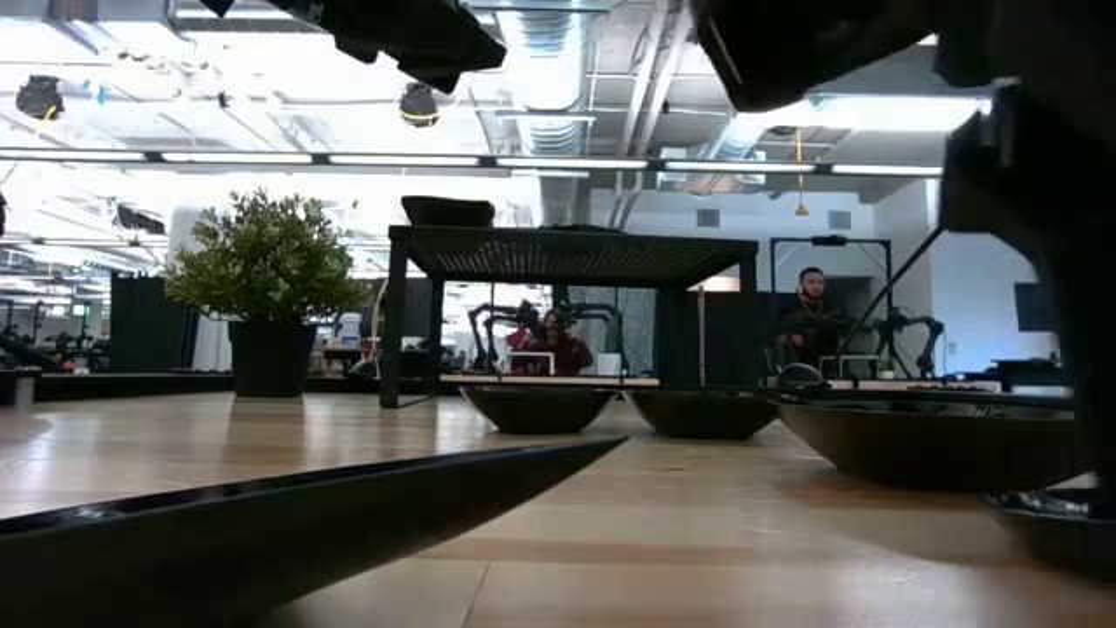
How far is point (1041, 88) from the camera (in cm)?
7.4
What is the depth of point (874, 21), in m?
0.119
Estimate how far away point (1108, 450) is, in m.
0.095
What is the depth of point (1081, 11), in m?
0.061
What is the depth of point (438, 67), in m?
0.334
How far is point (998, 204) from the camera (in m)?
0.114
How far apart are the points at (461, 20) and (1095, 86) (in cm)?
28.3
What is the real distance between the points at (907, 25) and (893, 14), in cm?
0.7
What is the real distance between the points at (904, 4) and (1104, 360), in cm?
7.7
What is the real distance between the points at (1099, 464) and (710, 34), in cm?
10.4
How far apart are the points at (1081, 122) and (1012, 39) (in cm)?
1.4
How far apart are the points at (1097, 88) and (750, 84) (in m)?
0.075
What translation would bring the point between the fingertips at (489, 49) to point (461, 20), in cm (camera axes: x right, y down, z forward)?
-1.3, -0.9, -1.4
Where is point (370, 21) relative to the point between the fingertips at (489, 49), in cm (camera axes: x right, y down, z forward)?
-6.1, -1.0, -0.9
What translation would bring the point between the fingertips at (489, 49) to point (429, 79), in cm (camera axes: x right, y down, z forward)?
-5.1, -1.8, 8.3
